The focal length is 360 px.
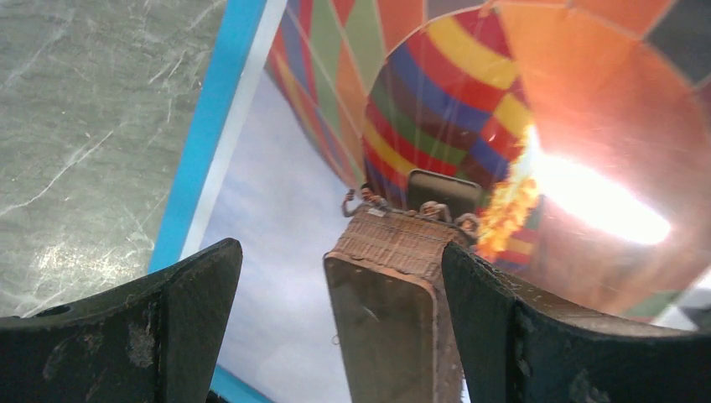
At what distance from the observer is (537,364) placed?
0.071 m

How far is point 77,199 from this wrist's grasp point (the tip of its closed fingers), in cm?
26.3

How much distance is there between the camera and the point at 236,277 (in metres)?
0.143

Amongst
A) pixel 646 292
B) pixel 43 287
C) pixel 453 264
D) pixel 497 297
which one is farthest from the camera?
pixel 43 287

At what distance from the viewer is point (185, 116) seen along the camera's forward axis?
1.027 feet

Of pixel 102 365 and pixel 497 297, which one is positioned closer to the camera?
pixel 102 365

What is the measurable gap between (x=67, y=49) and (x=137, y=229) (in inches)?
5.88

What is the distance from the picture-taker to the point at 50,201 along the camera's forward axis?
285 mm

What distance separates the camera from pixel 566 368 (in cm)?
6.2

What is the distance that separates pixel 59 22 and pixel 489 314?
1.165 feet

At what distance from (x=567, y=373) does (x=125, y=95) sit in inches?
13.53

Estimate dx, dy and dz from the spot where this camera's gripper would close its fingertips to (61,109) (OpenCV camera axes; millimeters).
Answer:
(-223, -91, 130)

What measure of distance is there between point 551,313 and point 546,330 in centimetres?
1.0

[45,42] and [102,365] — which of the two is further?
[45,42]

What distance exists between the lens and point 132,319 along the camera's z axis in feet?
0.251

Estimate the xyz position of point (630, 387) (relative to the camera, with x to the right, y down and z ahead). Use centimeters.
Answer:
(4.0, 2.7, 5.2)

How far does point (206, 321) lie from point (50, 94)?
275mm

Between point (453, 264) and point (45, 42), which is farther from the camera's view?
point (45, 42)

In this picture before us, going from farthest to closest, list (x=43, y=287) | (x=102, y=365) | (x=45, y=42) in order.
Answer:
(x=43, y=287) > (x=45, y=42) > (x=102, y=365)

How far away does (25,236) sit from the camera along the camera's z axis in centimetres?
28.3

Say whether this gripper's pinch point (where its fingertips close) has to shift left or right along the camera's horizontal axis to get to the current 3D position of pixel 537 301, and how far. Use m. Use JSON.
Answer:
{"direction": "right", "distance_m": 0.049}

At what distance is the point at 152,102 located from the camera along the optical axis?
0.302m

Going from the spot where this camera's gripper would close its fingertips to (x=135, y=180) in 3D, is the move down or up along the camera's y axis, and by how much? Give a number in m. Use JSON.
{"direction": "up", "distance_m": 0.037}

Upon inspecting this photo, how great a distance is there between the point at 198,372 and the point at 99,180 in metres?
0.258

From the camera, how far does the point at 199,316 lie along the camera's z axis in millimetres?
110

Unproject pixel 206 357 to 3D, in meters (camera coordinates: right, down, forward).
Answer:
(-0.048, 0.049, 0.116)

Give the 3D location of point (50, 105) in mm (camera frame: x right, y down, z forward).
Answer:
(-235, -76, 277)
